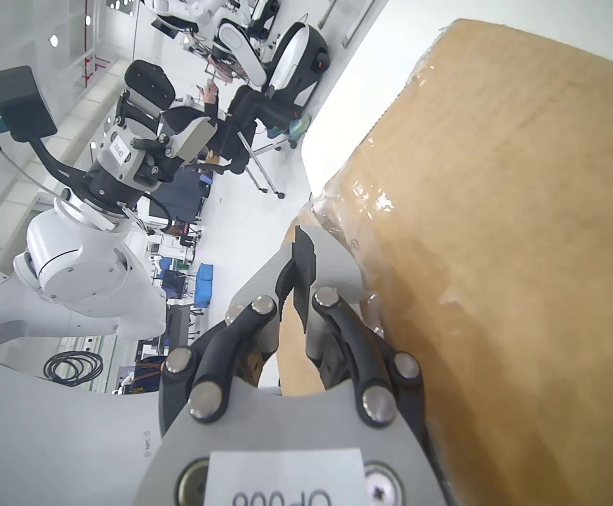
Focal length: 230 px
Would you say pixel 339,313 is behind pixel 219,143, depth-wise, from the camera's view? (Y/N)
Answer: N
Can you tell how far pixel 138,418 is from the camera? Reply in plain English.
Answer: Seen from the camera, pixel 138,418 lies at a depth of 38 cm.
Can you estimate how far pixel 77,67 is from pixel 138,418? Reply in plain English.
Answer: The segment joining pixel 138,418 and pixel 77,67 has a length of 768 cm.
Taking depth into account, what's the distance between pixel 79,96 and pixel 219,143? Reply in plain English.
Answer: Straight-line distance, pixel 79,96 to pixel 219,143: 625 cm.
